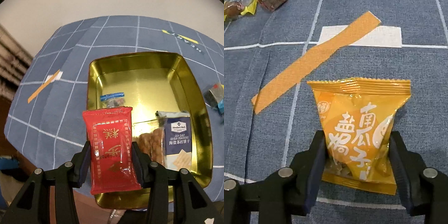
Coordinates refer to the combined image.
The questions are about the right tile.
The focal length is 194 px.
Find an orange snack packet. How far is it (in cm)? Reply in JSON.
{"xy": [360, 128], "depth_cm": 10.9}
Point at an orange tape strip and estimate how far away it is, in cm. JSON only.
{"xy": [315, 62], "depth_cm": 15.9}
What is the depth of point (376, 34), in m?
0.164
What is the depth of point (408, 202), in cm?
6.6
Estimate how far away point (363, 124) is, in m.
0.109
